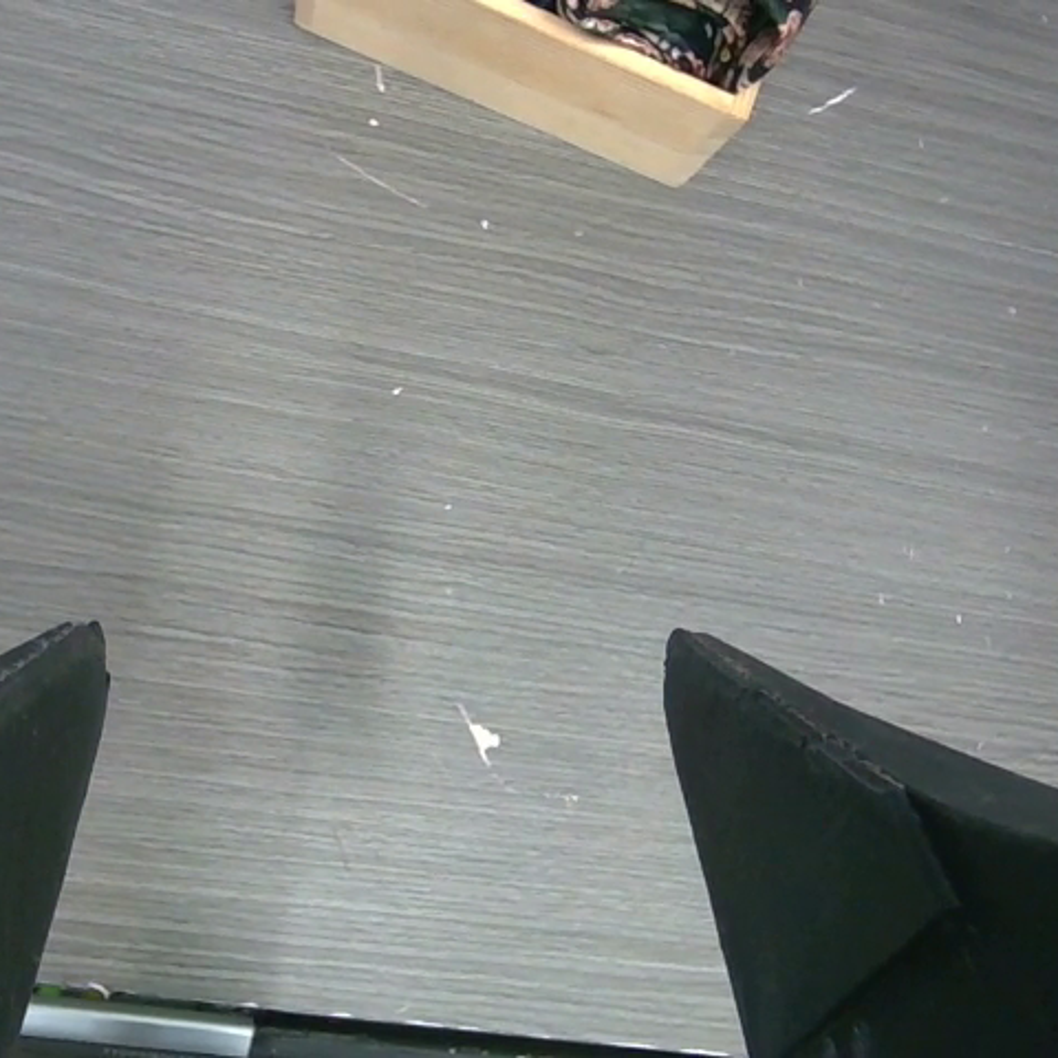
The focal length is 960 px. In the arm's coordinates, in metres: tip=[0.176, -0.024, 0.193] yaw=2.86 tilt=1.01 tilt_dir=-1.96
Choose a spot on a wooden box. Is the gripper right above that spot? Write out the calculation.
Wooden box: at (492, 49)
Going straight down, the gripper lands at: (300, 654)
Error right in the image ≈ 0.060 m
Error up in the image ≈ 0.206 m
Image right, in the arm's axes = (cos(yaw), sin(yaw)) = (cos(2.86), sin(2.86)) = (-0.961, 0.278)
Image up, in the arm's axes = (-sin(yaw), cos(yaw)) = (-0.278, -0.961)
Move = error right × image right + error up × image up = 0.060 × (-0.961, 0.278) + 0.206 × (-0.278, -0.961) = (-0.115, -0.181) m
New position = tip + move = (0.176, -0.024) + (-0.115, -0.181) = (0.061, -0.205) m
Length of the move = √((-0.115)² + (-0.181)²) = 0.214 m
Lined up (within 0.02 m)? 0.214 ≥ 0.02, so no
